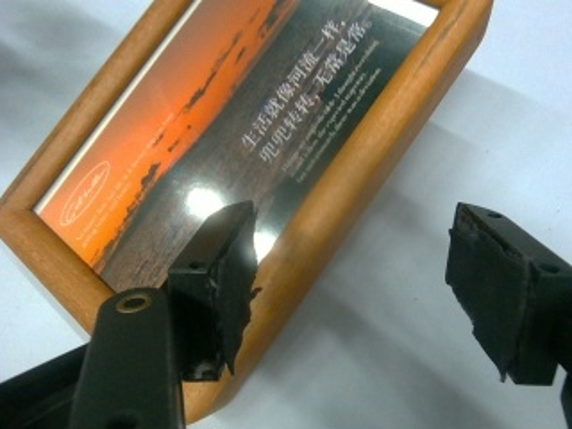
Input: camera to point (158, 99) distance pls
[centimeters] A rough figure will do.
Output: 16
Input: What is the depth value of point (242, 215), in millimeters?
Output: 90
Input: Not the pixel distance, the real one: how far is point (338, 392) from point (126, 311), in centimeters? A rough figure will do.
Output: 9
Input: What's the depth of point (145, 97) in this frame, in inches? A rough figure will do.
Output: 6
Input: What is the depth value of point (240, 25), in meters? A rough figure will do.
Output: 0.15
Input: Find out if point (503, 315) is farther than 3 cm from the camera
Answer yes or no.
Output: Yes
